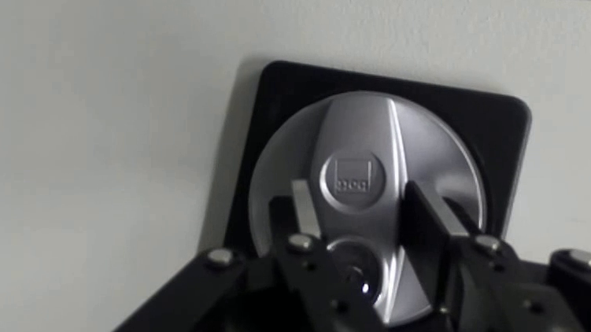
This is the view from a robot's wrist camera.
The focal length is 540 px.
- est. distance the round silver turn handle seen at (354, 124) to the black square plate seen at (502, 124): 4.5 cm
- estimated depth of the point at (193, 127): 20.2 cm
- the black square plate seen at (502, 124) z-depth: 17.2 cm
